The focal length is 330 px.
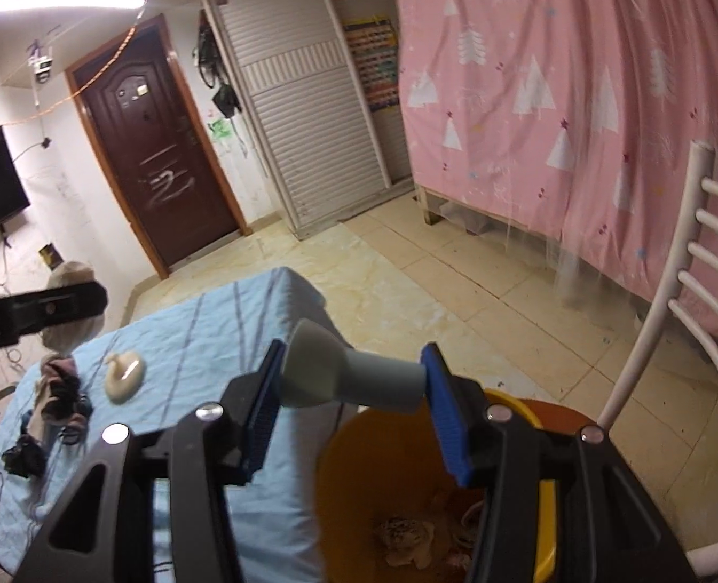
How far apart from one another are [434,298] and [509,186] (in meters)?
0.563

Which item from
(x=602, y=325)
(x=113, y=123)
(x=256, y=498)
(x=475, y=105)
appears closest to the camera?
(x=256, y=498)

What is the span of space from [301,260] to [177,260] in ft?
4.263

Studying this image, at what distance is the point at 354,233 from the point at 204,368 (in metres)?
1.835

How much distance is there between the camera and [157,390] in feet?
0.856

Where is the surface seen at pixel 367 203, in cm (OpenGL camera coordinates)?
(6.1, 61.8, -225.7)

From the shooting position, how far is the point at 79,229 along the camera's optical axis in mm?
1729

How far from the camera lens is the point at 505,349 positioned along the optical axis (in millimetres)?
1065

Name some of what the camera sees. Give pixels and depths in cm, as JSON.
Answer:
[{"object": "yellow bin", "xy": [348, 476], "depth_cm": 31.0}]

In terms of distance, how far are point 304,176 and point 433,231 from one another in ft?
2.929

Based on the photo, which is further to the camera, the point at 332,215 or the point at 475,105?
the point at 332,215

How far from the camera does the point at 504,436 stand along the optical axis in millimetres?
68

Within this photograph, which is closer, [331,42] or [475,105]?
[475,105]

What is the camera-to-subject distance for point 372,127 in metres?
2.003

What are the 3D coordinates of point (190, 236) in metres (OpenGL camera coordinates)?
(-1.405, 0.446, -2.468)

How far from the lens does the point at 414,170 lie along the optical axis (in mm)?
1672

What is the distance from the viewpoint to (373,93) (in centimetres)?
194.3

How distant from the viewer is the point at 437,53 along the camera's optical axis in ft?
3.778
